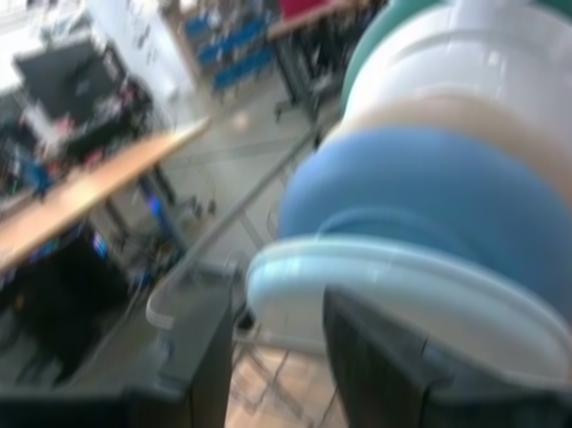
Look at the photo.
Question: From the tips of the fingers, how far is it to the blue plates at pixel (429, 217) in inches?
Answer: Approximately 5.6 in.

